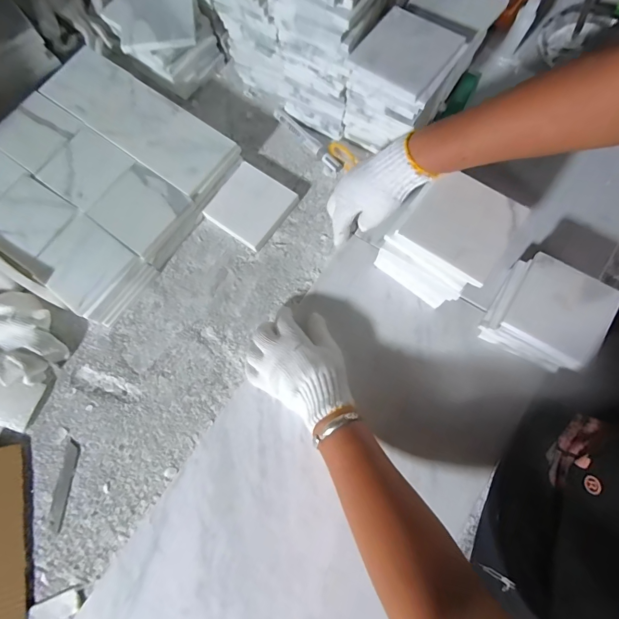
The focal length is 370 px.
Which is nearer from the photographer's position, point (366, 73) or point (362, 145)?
point (366, 73)

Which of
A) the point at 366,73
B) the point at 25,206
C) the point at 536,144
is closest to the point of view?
the point at 536,144

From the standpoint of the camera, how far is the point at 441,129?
1.184 ft

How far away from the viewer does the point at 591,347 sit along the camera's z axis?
399 mm

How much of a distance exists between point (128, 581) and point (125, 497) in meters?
0.089

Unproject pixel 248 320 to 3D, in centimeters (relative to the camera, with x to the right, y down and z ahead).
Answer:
(-8.3, 1.5, 50.4)

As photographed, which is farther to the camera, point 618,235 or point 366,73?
point 618,235

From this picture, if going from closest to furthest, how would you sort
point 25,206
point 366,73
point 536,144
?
point 536,144
point 366,73
point 25,206

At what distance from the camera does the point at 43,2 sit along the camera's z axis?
0.566 meters

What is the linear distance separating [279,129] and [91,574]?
2.119ft

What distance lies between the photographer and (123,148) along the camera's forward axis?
51.5cm

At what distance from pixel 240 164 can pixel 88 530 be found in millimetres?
515

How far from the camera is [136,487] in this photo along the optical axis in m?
0.457

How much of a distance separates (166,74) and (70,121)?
153 millimetres

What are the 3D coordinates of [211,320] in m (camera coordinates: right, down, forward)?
(-0.134, 0.015, 0.508)

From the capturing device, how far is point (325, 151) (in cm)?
55.4

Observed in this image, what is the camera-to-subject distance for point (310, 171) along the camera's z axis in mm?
562

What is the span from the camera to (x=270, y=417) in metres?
0.462

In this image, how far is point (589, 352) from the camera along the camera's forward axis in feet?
1.306

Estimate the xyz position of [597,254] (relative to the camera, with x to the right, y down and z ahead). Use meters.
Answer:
(0.389, -0.074, 0.502)

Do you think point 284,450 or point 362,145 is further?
point 362,145

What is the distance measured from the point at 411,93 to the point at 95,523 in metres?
0.627

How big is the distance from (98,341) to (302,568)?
38.4 centimetres
